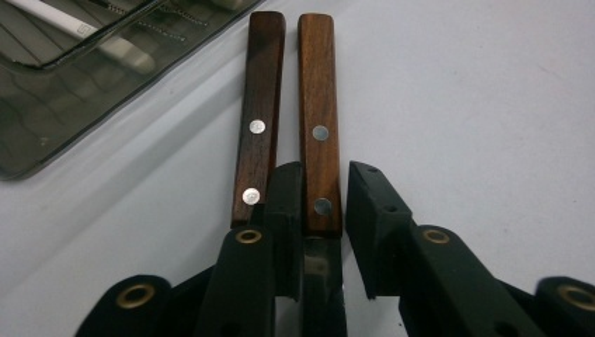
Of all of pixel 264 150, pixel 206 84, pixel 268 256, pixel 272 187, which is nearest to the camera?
pixel 268 256

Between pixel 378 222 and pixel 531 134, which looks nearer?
pixel 378 222

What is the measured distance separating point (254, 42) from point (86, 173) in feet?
0.279

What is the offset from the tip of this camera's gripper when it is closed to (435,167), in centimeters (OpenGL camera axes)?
(4.6, 0.8, -0.8)

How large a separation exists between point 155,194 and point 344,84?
0.296ft

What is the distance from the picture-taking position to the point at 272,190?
0.274 ft

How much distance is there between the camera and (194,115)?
0.417ft

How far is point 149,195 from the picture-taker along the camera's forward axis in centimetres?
11.3

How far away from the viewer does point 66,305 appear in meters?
0.098

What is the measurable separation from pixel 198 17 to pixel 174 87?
0.031 m

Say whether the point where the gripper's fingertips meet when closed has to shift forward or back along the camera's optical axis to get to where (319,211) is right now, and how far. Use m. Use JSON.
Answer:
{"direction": "back", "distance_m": 0.022}

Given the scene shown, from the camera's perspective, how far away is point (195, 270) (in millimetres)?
104

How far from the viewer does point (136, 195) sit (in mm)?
113

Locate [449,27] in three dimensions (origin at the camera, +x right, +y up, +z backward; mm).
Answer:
(76, 70, -150)

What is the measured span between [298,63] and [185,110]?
0.174ft

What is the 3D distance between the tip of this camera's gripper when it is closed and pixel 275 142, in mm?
25

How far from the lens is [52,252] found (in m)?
0.104

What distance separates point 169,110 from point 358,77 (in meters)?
0.084

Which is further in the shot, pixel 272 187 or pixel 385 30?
pixel 385 30

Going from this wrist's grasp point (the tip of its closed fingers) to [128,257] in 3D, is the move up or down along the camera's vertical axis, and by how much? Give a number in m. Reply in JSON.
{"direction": "down", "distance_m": 0.023}

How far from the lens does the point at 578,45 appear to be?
148 mm

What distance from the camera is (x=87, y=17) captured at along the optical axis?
144 mm

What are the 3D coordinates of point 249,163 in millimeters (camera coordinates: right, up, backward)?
(-17, 2, -109)

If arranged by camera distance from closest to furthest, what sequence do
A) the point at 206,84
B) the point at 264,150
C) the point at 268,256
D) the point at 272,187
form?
the point at 268,256 → the point at 272,187 → the point at 264,150 → the point at 206,84

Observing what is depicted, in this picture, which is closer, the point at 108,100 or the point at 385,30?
the point at 108,100

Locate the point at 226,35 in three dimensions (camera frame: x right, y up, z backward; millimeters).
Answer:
(-34, 63, -144)

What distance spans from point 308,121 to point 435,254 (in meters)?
0.057
